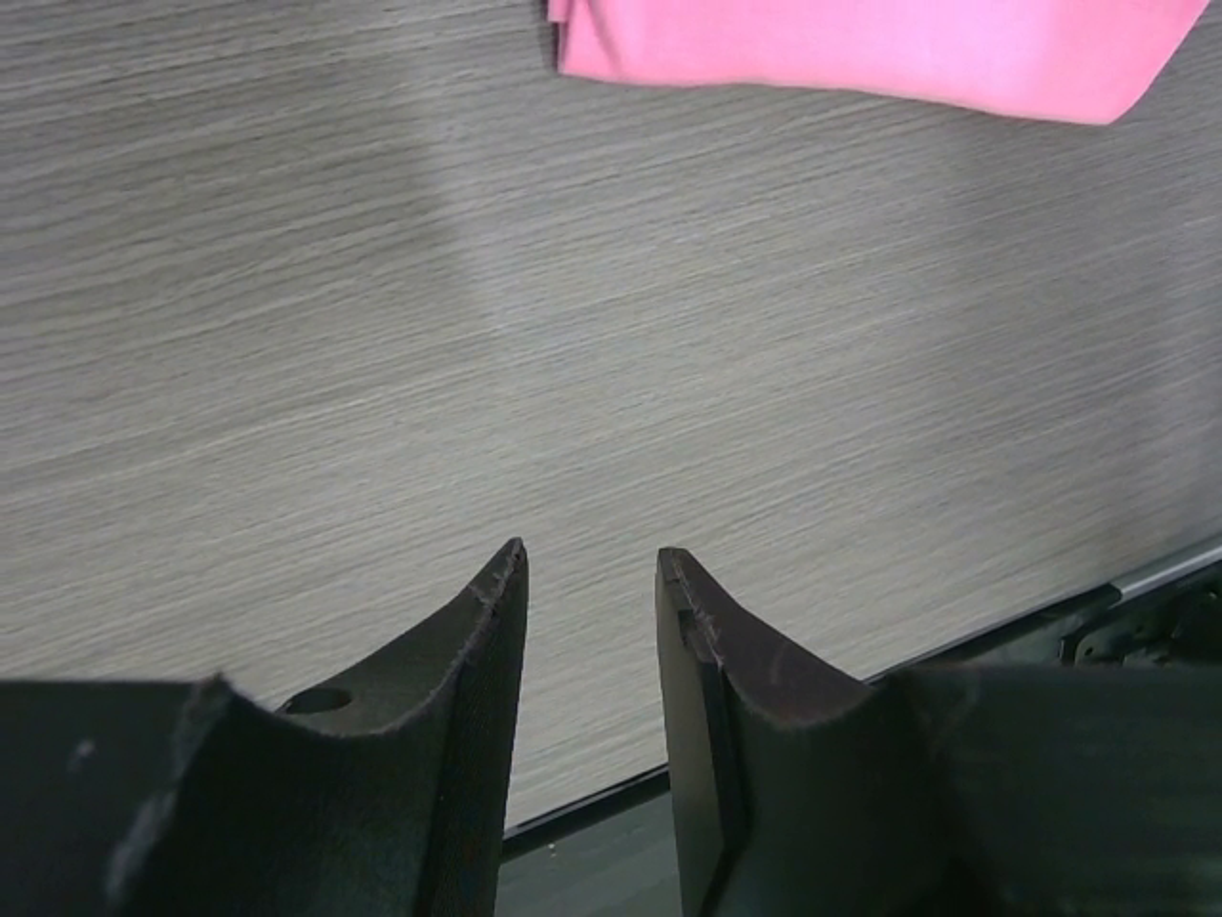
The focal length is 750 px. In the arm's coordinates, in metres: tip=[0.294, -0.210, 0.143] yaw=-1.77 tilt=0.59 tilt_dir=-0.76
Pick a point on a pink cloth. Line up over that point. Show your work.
Pink cloth: pixel (1079, 62)
Going straight down, the gripper lands at: (474, 382)
Offset right in the image ≈ 0.224 m
Offset up in the image ≈ 0.107 m
Image right, in the arm's axes = (cos(yaw), sin(yaw)) = (cos(-1.77), sin(-1.77)) = (-0.198, -0.980)
Image up, in the arm's axes = (-sin(yaw), cos(yaw)) = (0.980, -0.198)
Move = offset right × image right + offset up × image up = 0.224 × (-0.198, -0.980) + 0.107 × (0.980, -0.198) = (0.061, -0.241) m
Target = tip + move = (0.294, -0.210) + (0.061, -0.241) = (0.355, -0.451) m
Length of the move = √(0.061² + (-0.241)²) = 0.249 m
Lined up already (within 0.02 m)? 0.249 ≥ 0.02, so no
